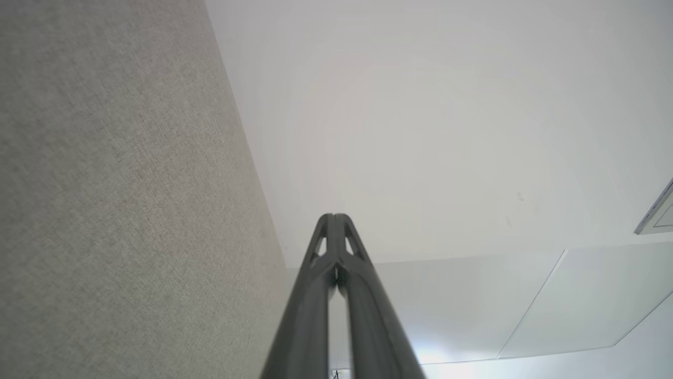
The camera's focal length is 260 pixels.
the surface at [501, 329] ↔ the surface at [156, 288] distance (centimeters): 148
the grey cloth at [115, 190] camera range (centimeters): 16
camera depth of the surface at [501, 329] (centimeters): 118
